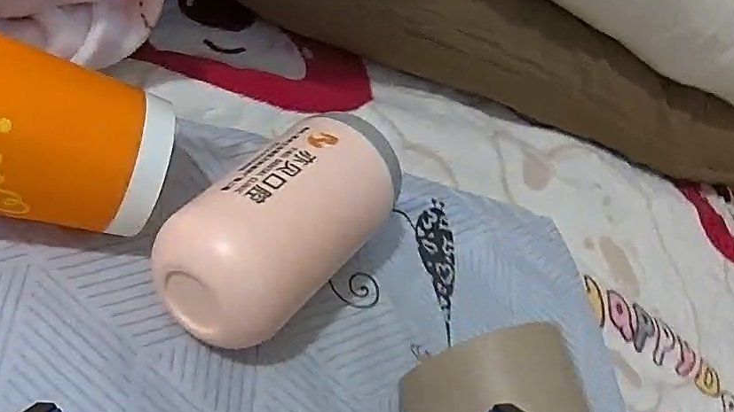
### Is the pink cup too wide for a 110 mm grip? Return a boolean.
False

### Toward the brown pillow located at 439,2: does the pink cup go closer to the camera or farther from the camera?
farther

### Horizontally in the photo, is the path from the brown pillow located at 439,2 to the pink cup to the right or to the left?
left

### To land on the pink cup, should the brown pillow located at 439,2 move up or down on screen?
down

